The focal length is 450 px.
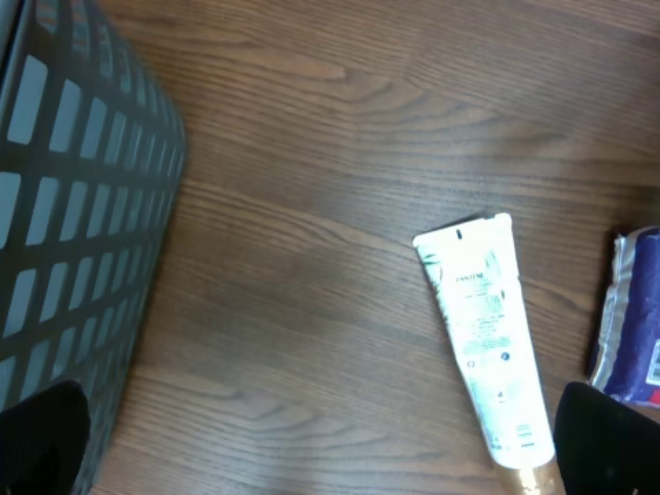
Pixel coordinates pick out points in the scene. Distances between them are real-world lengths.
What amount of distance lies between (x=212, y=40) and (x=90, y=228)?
0.749 feet

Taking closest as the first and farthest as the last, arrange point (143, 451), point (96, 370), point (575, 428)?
1. point (575, 428)
2. point (96, 370)
3. point (143, 451)

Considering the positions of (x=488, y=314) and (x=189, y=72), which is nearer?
(x=488, y=314)

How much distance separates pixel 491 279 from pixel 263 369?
200 millimetres

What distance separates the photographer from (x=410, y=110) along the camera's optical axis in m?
0.366

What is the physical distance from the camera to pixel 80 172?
0.182m

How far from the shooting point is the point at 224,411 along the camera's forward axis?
385mm

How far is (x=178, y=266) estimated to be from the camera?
37.7cm

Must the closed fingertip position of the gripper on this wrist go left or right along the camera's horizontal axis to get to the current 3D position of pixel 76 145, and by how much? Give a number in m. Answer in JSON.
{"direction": "left", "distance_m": 0.096}

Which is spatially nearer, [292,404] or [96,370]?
[96,370]

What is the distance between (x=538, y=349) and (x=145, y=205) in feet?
1.070

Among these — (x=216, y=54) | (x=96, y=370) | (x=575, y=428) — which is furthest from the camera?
(x=216, y=54)

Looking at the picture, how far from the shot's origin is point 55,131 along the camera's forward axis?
6.15 inches

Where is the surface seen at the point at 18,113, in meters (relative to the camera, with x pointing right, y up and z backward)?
(-0.097, 0.042, -0.134)

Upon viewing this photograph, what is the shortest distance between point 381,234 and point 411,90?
0.120 m

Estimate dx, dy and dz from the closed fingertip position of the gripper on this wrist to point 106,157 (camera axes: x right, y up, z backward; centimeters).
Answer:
(-9.8, 7.5, -10.6)

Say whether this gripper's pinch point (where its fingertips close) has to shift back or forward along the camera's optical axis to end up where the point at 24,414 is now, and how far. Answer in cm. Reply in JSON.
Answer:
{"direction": "back", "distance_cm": 1.9}

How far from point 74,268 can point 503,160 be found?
31.8cm

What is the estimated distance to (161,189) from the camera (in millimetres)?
303

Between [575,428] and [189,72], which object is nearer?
[575,428]

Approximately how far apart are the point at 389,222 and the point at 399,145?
0.208 ft

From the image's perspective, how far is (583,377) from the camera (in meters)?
0.377

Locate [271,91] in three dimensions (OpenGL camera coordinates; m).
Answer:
(-0.048, 0.129, -0.367)

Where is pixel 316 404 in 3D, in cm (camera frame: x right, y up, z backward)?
(-1.2, -13.5, -38.3)

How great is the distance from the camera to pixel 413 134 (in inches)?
14.46

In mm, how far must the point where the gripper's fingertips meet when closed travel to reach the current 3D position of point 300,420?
312

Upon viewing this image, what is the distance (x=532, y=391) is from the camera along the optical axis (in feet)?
1.104
